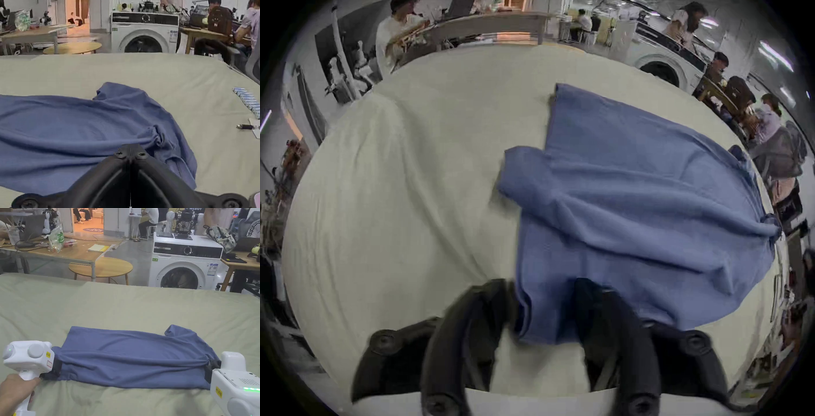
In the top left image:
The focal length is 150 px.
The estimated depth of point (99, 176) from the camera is 7 cm.
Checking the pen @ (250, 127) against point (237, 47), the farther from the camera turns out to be point (237, 47).
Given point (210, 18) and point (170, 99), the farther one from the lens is point (210, 18).
